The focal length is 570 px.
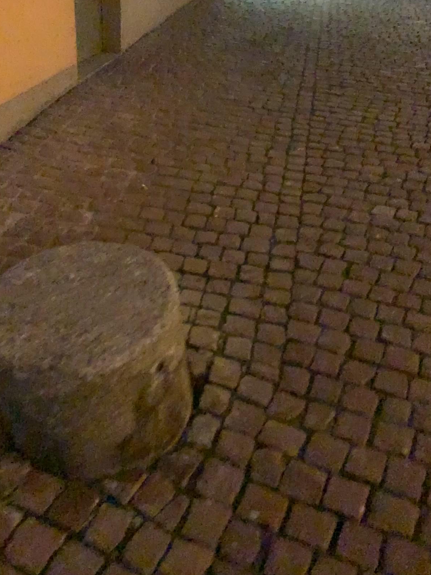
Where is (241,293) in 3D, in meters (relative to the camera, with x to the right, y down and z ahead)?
(0.09, 0.02, 2.06)

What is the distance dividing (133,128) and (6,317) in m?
2.15

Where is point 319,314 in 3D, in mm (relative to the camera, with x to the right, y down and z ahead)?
(359, 95, 1991)

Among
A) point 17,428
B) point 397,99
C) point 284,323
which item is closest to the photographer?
point 17,428

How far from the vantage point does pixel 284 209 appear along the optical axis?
262cm

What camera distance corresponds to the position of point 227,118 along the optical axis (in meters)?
3.56

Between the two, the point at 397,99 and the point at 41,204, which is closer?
the point at 41,204

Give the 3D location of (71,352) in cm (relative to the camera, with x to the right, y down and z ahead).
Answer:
(-30, 14, 120)

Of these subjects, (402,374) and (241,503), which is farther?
(402,374)

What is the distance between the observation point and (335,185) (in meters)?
2.86

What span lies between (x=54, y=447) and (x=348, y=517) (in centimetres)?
71

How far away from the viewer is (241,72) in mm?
4514

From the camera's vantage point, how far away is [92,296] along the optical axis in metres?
1.35

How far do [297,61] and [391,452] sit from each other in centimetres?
417

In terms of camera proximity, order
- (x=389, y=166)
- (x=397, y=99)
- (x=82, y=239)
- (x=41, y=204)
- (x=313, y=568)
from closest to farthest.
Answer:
(x=313, y=568), (x=82, y=239), (x=41, y=204), (x=389, y=166), (x=397, y=99)

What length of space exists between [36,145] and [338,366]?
1973mm

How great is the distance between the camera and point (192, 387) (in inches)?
64.7

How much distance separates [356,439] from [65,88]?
2.98 metres

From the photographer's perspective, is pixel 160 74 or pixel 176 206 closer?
pixel 176 206

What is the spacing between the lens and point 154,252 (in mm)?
2210

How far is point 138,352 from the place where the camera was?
126 centimetres

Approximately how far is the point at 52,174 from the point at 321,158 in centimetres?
144

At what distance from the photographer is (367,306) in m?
2.04
